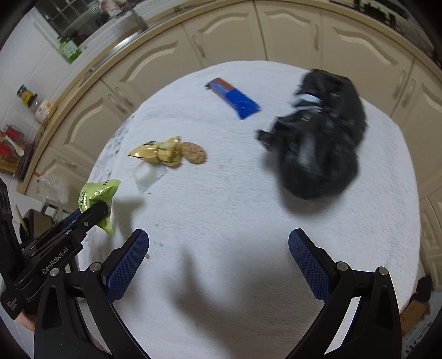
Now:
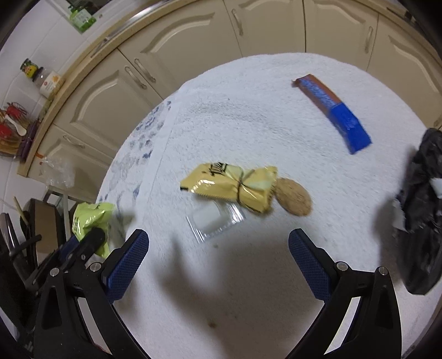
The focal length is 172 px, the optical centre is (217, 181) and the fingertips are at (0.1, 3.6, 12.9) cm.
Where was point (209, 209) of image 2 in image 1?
[143, 167]
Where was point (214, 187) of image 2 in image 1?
[144, 152]
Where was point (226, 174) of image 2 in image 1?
[151, 144]
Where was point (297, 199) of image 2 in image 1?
[193, 152]
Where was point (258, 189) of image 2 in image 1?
[167, 148]
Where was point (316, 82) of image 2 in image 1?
[219, 81]
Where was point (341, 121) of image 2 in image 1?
[232, 100]
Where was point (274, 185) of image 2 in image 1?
[177, 146]
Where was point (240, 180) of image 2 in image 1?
[158, 146]
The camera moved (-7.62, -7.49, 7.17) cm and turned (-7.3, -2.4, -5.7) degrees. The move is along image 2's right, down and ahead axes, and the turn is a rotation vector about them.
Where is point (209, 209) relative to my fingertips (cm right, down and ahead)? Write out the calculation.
Match in image 1: (143, 167)
Lens distortion: small
Corrected for the turn = (143, 167) rotated by (7.3, 2.4, 5.7) degrees = (153, 138)
Shift in y = 138 − 209 = -71 px
Pixels from centre = 138 − 181 = -43 px
Depth = (focal length × move down − pixels from centre × move ahead) / shift = (172 × (-7.49) − (-43) × 7.17) / (-71) = (-1288.28 − (-308.31)) / (-71) = -979.97 / (-71) = 13.8 cm
Right of the camera = (x − centre x) × depth / focal length = (209 − 217) × 13.8 / 172 = -0.6 cm
Down from the camera = (y − centre y) × depth / focal length = (209 − 181) × 13.8 / 172 = 2.2 cm
Offset = (right, down, depth) − fingertips = (-0.6, 2.2, 13.8) − (0.1, 3.6, 12.9) = (-0.7, -1.4, 0.9) cm
Would the fingertips close on that exact spot? maybe
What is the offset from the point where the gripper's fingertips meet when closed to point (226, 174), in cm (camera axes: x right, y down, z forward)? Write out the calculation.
Match in image 1: (151, 144)
Lens distortion: too large to triangulate
Estimated depth ≈ 12.9 cm
Right of the camera = (x − centre x) × depth / focal length = (226 − 217) × 12.9 / 172 = 0.7 cm
Down from the camera = (y − centre y) × depth / focal length = (174 − 181) × 12.9 / 172 = -0.5 cm
Offset = (right, down, depth) − fingertips = (0.7, -0.5, 12.9) − (0.1, 3.6, 12.9) = (0.6, -4.1, 0.0) cm
Would the fingertips close on that exact spot? no
